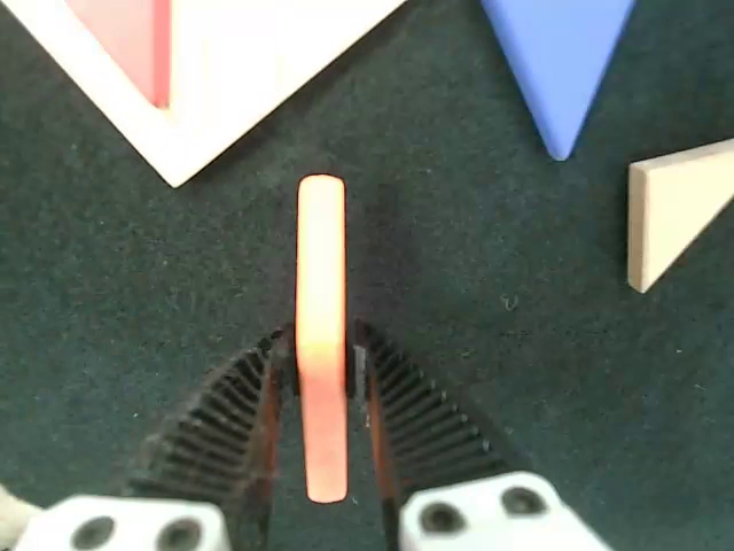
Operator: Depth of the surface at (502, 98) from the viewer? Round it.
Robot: Roughly 13 centimeters.
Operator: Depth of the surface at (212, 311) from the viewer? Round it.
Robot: Roughly 15 centimeters.
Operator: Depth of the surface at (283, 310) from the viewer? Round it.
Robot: Roughly 15 centimeters.
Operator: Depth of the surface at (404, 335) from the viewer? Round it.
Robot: Roughly 15 centimeters.
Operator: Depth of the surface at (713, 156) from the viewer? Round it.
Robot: Roughly 13 centimeters.
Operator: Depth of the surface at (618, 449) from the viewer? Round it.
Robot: Roughly 18 centimeters.
